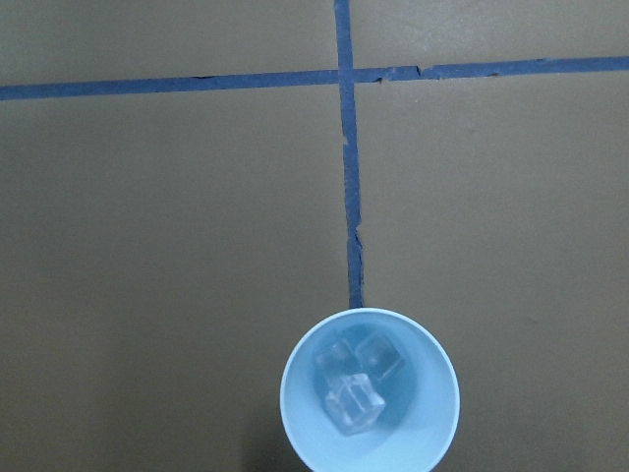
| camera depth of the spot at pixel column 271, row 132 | 30.0 centimeters. |
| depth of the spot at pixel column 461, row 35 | 30.5 centimeters. |
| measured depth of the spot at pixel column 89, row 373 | 28.3 centimeters. |
